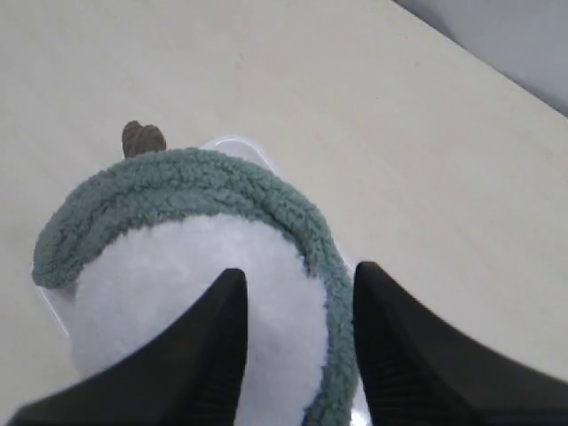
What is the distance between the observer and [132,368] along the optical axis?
2.72 inches

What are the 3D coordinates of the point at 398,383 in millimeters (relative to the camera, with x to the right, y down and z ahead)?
(21, 34, 79)

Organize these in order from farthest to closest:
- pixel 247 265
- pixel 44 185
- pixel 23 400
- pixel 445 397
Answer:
pixel 44 185 > pixel 23 400 > pixel 247 265 > pixel 445 397

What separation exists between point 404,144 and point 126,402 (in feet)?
1.184

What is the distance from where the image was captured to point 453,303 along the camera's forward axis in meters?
0.344

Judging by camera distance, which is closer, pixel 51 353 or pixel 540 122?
pixel 51 353

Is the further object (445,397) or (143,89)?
(143,89)

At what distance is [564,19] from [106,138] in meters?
0.385

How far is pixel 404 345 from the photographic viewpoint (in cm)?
7.5

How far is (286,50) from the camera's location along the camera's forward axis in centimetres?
41.0

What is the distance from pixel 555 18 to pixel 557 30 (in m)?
0.012

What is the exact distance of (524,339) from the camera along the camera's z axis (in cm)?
34.0

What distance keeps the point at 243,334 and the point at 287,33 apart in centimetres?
36.0

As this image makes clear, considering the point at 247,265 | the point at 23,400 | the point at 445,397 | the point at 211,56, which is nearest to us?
the point at 445,397

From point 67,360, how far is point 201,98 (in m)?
0.228

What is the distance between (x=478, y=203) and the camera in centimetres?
37.4

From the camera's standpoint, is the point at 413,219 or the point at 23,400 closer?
the point at 23,400

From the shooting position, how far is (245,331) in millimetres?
113

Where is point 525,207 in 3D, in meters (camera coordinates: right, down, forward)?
(0.207, 0.011, 0.377)

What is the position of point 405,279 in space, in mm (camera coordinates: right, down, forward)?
(96, 67, 347)

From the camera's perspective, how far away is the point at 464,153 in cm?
39.0

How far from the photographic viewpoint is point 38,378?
30.2cm

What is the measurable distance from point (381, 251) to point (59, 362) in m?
0.249
